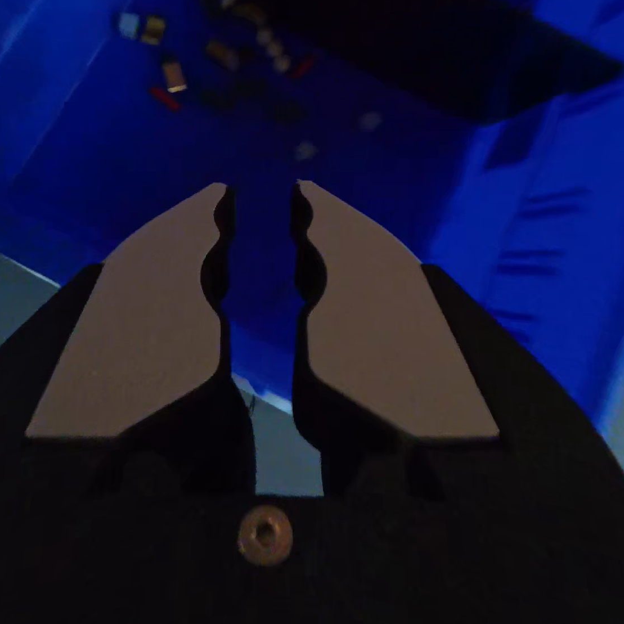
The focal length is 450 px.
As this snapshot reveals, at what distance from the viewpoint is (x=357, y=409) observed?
71 mm

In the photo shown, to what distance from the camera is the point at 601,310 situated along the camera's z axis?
135 millimetres

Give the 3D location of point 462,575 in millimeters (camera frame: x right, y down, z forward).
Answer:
(15, 26, 54)

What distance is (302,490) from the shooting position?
0.22 metres

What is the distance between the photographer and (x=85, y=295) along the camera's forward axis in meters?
0.08

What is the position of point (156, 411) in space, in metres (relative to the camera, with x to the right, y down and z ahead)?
(-0.023, 0.014, 0.068)

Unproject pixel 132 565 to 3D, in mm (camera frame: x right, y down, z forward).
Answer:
(-19, 25, 51)

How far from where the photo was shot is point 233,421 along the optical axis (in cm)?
20.7

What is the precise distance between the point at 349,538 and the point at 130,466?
2.8 cm

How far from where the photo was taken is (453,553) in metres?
0.06

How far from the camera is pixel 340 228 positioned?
4.07 inches

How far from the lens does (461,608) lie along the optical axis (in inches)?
2.06

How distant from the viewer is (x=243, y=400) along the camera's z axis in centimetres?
21.5
